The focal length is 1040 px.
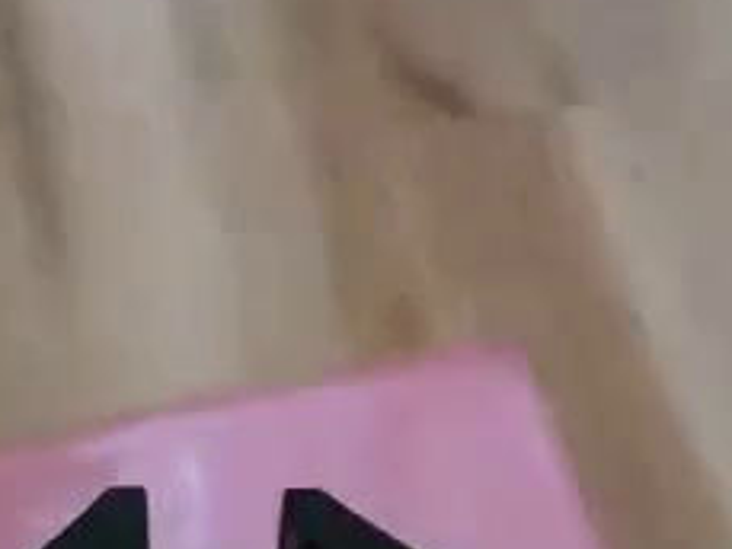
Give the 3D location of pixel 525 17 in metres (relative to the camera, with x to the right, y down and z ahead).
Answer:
(0.032, -0.055, 0.241)

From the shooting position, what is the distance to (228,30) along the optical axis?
0.754ft

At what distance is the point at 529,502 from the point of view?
18.0 centimetres

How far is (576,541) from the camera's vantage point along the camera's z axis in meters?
0.176

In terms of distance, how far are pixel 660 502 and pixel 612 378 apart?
0.025m

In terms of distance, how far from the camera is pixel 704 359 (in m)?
0.200

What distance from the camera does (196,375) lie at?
0.605 feet

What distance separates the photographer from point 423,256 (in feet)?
0.671

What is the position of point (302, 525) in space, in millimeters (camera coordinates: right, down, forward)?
(-6, 23, 94)

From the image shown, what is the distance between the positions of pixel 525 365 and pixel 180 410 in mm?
62

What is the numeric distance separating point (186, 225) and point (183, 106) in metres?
0.030

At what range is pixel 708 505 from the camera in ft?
0.594

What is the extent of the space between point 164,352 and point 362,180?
0.055 metres

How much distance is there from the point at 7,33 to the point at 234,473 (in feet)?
0.372

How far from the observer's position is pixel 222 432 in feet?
0.590

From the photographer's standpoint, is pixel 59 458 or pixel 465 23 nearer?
pixel 59 458

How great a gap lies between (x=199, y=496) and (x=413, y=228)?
0.224 ft

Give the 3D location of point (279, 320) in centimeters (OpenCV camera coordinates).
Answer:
(-1.7, 0.9, 19.3)

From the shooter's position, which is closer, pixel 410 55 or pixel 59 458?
pixel 59 458

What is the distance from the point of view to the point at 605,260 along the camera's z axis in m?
0.209
